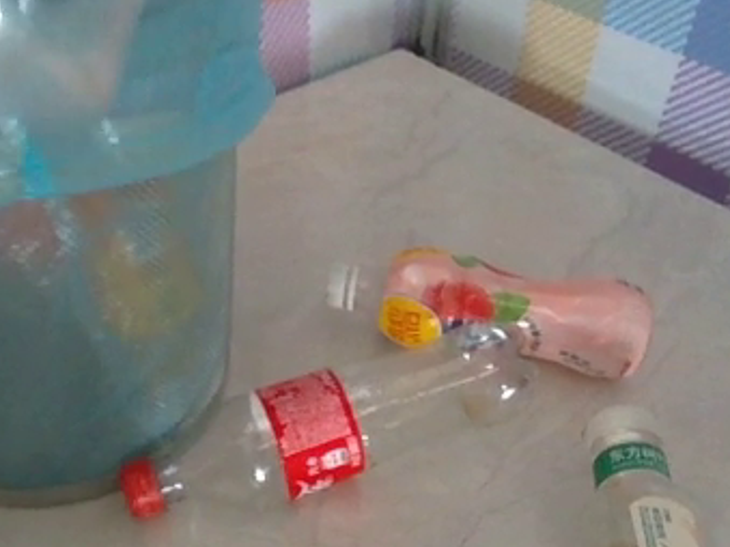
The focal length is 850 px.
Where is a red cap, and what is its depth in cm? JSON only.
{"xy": [145, 502], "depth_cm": 44.8}
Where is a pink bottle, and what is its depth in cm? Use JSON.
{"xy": [582, 324], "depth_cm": 52.6}
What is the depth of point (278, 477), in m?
0.460
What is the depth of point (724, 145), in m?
0.781
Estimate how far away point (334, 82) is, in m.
0.863
